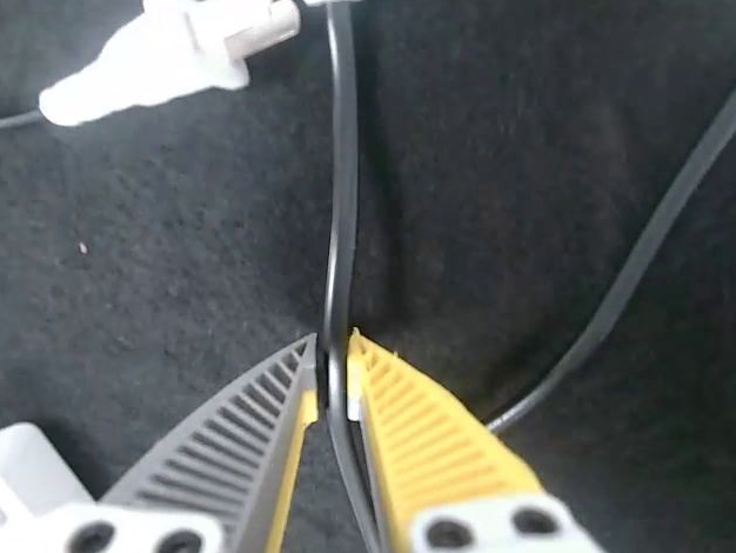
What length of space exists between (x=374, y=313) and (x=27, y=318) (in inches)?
3.48

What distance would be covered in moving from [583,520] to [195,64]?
0.149 meters

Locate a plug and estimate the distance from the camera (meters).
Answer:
[167,46], 0.106 meters

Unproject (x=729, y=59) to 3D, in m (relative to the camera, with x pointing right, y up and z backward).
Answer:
(0.073, 0.044, -0.107)

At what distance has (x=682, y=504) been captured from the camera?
0.143m

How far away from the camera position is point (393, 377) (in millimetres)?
113

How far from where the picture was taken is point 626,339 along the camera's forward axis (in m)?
0.129

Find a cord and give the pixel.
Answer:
(339, 228)

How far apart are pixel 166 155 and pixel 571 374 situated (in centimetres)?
11.0

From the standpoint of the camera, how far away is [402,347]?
133mm

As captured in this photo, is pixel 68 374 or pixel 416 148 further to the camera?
pixel 68 374

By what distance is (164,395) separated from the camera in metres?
0.141

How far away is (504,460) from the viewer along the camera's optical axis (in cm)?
9.2

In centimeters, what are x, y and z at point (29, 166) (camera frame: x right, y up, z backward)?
(-7.8, 2.5, -12.3)

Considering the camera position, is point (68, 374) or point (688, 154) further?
point (68, 374)

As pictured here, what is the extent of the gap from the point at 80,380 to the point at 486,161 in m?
0.117

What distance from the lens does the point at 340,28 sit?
108 mm

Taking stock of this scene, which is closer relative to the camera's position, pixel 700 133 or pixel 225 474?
pixel 225 474

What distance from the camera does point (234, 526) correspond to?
79 millimetres

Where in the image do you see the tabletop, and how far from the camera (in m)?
(554, 134), 0.115 m
